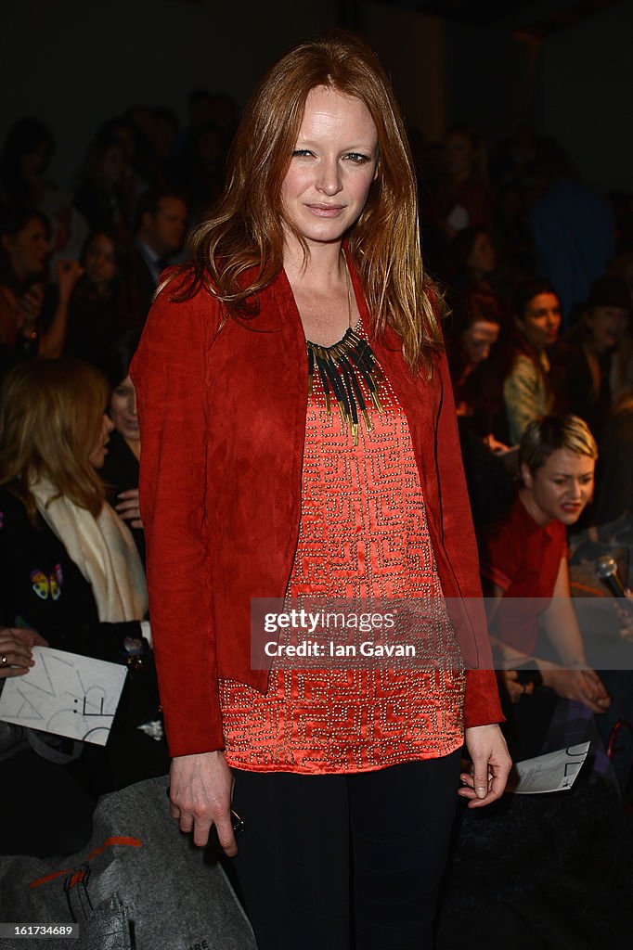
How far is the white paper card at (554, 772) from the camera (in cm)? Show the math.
Edge pixels: (508, 785), (584, 763)
True span ~ 14.6 cm
Span in the image = sqrt((584 - 508)**2 + (785 - 763)**2) = 79 px
Focal length ~ 1020 px
Distance from the camera = focal length * true span / span in the image = 1020 * 14.6 / 79 = 188.5 cm
